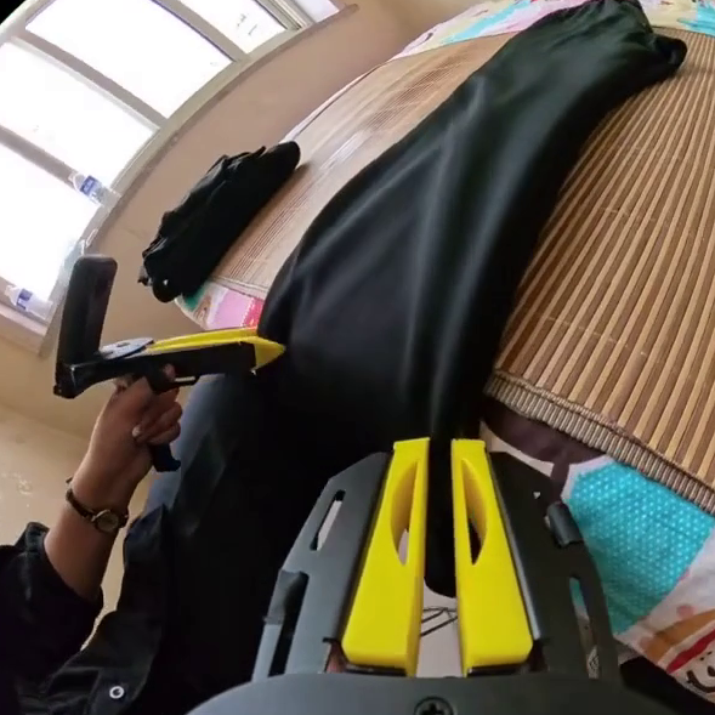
- the depth at the surface at [601, 693]?
- 0.025 metres.
- Say the depth of the surface at [204, 576].
- 0.274 metres.
- how far away is the surface at [584, 287] from the camera in this shot
- 0.150 metres.
- Give the range difference of the surface at [254, 203] relative to the surface at [562, 213].
- 0.404 metres.
- What distance is the surface at [182, 464] from the camera at?
- 0.347 metres.
- The surface at [244, 351] — depth?
- 0.270 metres.
- Compute the norm of the vector from the surface at [584, 287] to the surface at [562, 213].
- 0.064 metres.
